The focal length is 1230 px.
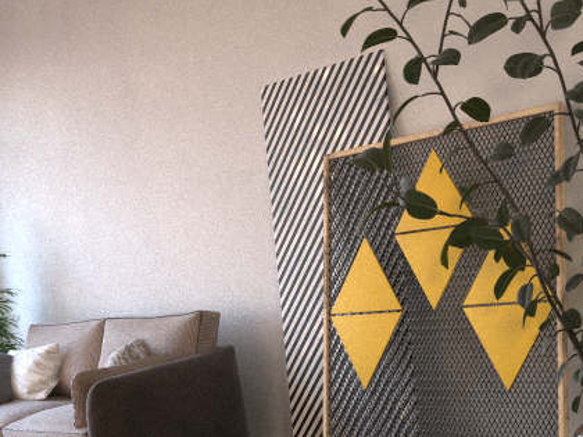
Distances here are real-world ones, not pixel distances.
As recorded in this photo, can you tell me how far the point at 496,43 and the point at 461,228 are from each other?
2.89 ft

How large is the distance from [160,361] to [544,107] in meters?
2.63

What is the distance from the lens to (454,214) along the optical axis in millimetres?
4848

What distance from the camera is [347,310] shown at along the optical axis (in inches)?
227

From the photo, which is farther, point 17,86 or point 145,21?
point 17,86

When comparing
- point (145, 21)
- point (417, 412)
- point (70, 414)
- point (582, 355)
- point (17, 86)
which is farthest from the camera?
point (17, 86)

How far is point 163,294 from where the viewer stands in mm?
7493

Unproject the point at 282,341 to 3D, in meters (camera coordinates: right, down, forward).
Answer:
(-0.05, 0.67, 6.61)

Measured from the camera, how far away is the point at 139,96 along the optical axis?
24.2 feet

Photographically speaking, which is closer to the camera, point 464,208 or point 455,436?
point 464,208

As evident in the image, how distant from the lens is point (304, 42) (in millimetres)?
6119

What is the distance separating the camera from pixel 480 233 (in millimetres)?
4600

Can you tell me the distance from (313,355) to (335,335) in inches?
14.5

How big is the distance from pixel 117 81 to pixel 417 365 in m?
2.86

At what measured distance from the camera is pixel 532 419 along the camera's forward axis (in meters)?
4.80

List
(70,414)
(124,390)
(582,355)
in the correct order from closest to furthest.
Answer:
(582,355)
(124,390)
(70,414)

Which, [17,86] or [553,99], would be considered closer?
[553,99]

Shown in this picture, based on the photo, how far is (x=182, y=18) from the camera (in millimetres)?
6922

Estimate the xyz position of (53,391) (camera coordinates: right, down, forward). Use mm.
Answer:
(-1483, 1087, 7742)

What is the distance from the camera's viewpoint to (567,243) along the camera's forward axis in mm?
4978

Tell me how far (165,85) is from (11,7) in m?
1.89

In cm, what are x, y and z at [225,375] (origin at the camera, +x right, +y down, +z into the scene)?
(-35, 84, 654)

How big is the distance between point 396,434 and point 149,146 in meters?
2.58
